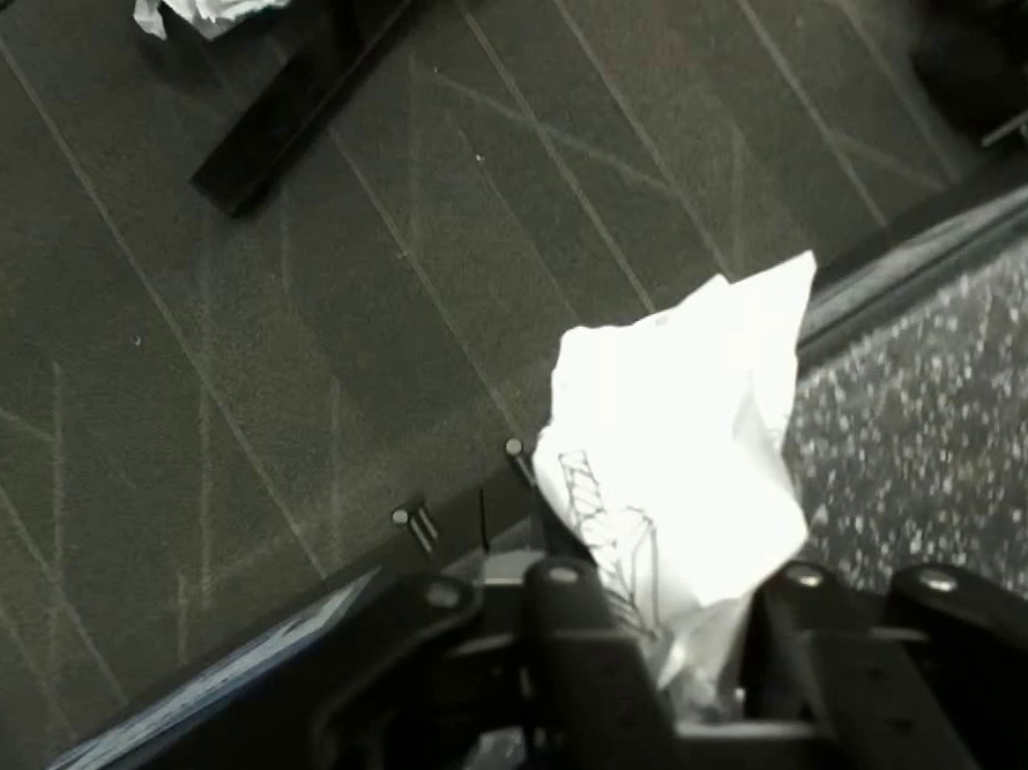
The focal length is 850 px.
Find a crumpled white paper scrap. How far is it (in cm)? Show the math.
Pixel: (679, 428)
Edges: (533, 471), (791, 479)
Span in the image = √((791 - 533)² + (479 - 471)²) = 258 px
Physical span ≈ 4.1 cm
Depth = focal length × physical span / span in the image = 850 × 4.1 / 258 = 13.5 cm
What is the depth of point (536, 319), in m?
1.096
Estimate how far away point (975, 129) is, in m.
1.067
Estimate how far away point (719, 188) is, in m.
1.095
